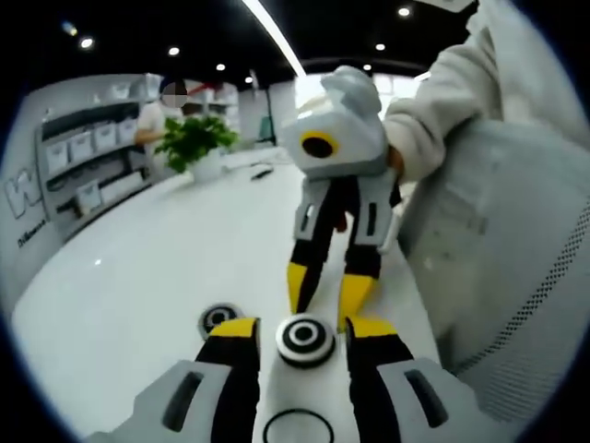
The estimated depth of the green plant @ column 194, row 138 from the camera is 610 mm.
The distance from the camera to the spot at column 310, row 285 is 164 mm.
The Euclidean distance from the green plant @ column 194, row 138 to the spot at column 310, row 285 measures 711 mm.
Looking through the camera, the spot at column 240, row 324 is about 95 mm away.
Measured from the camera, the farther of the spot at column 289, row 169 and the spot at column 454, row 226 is the spot at column 289, row 169.
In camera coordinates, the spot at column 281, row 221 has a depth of 332 mm.
